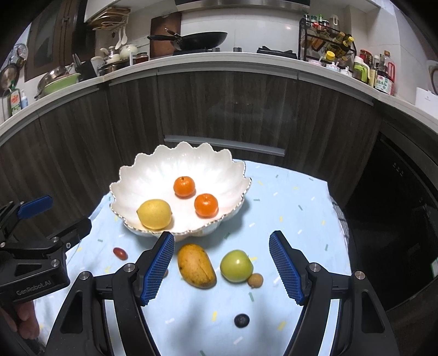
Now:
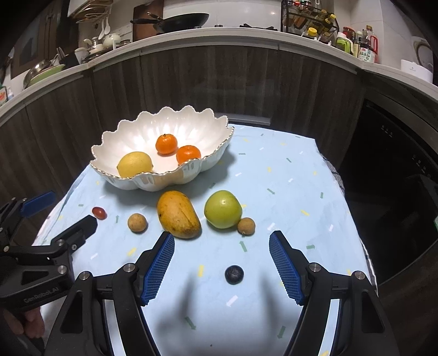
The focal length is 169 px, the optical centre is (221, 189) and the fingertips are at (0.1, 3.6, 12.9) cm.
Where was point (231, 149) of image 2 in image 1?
[246, 194]
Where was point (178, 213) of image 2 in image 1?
[197, 269]
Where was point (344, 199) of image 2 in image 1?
[346, 250]
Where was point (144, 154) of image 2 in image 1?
[163, 203]
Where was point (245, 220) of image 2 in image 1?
[255, 276]
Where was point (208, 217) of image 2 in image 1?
[223, 272]
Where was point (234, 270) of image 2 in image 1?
[242, 317]
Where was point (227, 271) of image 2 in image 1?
[236, 318]
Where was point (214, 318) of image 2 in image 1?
[222, 352]
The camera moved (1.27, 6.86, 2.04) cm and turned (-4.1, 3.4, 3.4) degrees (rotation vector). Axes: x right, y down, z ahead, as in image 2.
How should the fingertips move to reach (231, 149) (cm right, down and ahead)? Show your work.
Same point in image 1: (246, 194)
Lens distortion: small
Corrected for the turn = (246, 194) rotated by (4.1, -3.4, -3.4) degrees = (236, 181)
Shift in y = 181 − 149 = 32 px
Pixels from centre = 181 − 189 = -8 px
Depth = (focal length × move down − pixels from centre × move ahead) / shift = (169 × 6.86 − (-8) × 2.04) / 32 = (1159.34 − (-16.32)) / 32 = 1175.66 / 32 = 36.7 cm
Right of the camera = (x − centre x) × depth / focal length = (231 − 221) × 36.7 / 169 = 2.2 cm
Down from the camera = (y − centre y) × depth / focal length = (149 − 189) × 36.7 / 169 = -8.7 cm
Offset = (right, down, depth) − fingertips = (2.2, -8.7, 36.7) − (0.1, 3.6, 12.9) = (2.1, -12.3, 23.8) cm
Would closing now pinch that exact spot? no
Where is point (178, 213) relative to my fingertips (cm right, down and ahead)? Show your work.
Same point in image 1: (197, 269)
Lens distortion: too large to triangulate
Estimated depth ≈ 20.1 cm
Right of the camera ≈ -5.3 cm
Down from the camera ≈ 3.0 cm
Offset = (right, down, depth) − fingertips = (-5.3, 3.0, 20.1) − (0.1, 3.6, 12.9) = (-5.4, -0.6, 7.2) cm
Would closing now pinch that exact spot? no
